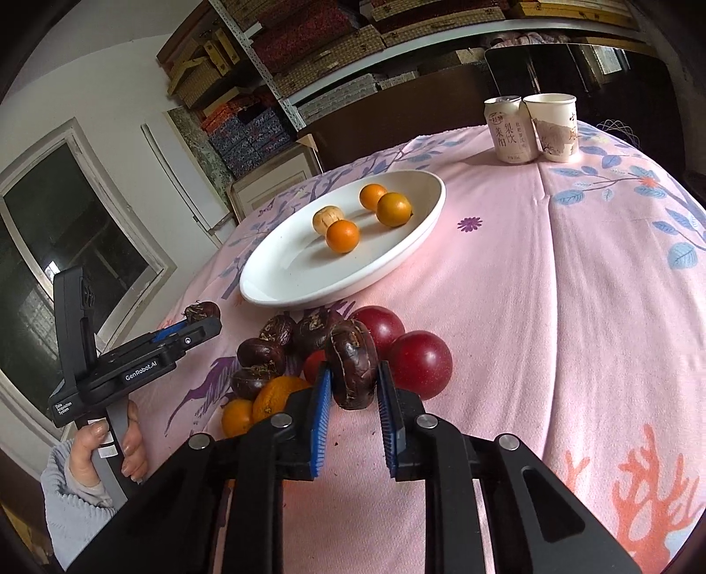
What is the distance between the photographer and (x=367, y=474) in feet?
0.418

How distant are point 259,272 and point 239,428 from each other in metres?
0.216

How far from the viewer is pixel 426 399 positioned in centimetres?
14.0

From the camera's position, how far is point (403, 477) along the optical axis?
0.214 ft

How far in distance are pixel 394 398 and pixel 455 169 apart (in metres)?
0.359

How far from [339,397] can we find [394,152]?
0.522 metres

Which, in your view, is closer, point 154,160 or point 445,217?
point 445,217

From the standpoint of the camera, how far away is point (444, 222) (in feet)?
0.858

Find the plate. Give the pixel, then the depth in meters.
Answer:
(282,287), 0.297 meters

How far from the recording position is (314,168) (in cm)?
116.7

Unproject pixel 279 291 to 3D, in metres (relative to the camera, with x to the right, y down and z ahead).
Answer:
(-0.082, -0.010, 0.293)

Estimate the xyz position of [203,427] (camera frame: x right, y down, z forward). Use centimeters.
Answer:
(-14.5, 12.1, 21.2)

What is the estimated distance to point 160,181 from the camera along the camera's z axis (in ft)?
3.593

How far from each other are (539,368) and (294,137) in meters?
1.481

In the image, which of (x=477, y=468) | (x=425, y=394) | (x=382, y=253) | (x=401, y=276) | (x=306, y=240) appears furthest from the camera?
(x=306, y=240)

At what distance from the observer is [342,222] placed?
278mm

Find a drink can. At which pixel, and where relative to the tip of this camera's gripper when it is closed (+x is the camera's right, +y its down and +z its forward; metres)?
[509,130], offset (0.194, -0.251, 0.123)

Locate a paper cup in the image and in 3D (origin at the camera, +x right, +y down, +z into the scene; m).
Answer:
(553, 126), at (0.235, -0.207, 0.205)

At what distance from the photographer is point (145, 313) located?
103.5 cm

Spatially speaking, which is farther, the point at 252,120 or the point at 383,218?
the point at 252,120
